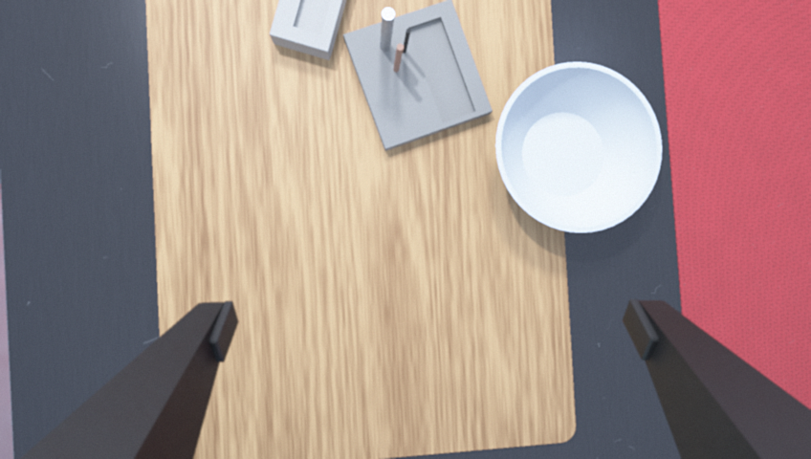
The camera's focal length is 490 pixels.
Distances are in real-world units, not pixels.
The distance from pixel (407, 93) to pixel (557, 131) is 0.157 m.
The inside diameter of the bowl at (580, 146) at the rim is 0.151 m.
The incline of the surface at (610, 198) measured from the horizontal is 48°.
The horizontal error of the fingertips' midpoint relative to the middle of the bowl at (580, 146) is 0.212 m.
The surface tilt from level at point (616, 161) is 44°.
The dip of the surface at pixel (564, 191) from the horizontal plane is 3°.
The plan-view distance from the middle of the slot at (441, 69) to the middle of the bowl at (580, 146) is 0.150 m.
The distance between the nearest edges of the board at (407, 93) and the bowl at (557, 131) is 0.021 m.
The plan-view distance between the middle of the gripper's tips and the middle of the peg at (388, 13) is 0.210 m.
